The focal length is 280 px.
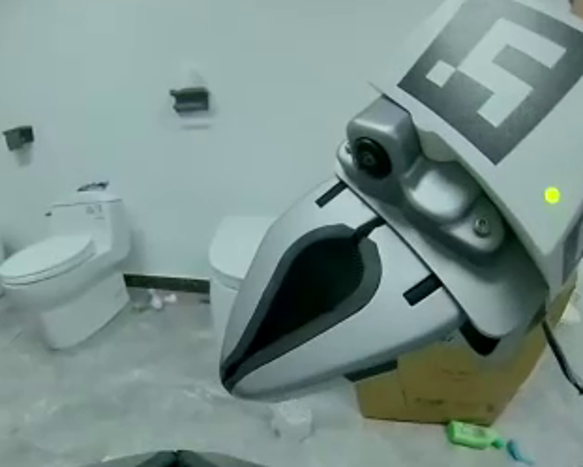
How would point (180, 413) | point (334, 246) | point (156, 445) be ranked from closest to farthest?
point (334, 246) → point (156, 445) → point (180, 413)

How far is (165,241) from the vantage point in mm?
1649

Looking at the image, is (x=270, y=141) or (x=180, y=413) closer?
(x=180, y=413)

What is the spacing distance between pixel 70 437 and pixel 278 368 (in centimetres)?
100.5

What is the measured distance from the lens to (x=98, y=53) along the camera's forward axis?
4.361 feet

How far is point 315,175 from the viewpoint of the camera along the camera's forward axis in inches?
64.22

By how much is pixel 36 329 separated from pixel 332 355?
170.9 centimetres

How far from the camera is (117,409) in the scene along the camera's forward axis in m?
0.74

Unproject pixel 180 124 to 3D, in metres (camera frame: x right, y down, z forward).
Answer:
(-0.553, -0.618, 1.493)

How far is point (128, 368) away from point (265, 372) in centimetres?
117.3

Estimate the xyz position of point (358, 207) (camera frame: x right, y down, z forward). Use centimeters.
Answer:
(3.1, -1.2, 14.3)

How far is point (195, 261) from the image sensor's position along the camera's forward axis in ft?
5.57

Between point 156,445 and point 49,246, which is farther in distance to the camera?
point 49,246

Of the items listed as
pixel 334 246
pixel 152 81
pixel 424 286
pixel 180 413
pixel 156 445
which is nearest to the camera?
pixel 424 286

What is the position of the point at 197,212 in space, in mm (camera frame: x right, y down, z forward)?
(-526, -135, 1623)

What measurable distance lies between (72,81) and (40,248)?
1.07 metres

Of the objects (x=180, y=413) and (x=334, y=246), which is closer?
(x=334, y=246)

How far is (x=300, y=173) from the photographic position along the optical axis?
1.62 meters

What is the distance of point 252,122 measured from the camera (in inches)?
60.35

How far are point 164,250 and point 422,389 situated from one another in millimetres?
1518

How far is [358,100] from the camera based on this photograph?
1.55 metres

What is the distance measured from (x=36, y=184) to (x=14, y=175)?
0.738 feet

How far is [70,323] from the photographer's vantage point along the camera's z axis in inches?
38.88
